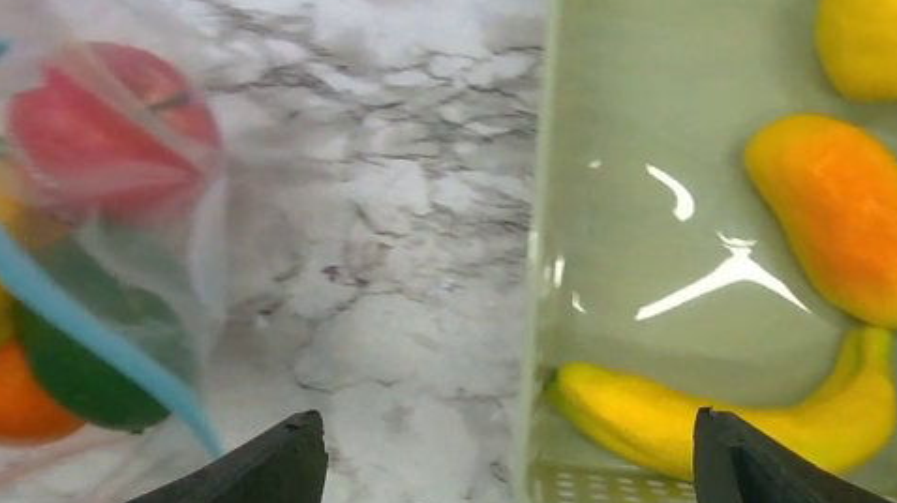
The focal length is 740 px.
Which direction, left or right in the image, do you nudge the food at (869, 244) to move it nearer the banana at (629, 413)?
left
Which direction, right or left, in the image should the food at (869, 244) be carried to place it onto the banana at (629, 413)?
left
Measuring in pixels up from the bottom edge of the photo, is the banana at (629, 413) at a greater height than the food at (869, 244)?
no
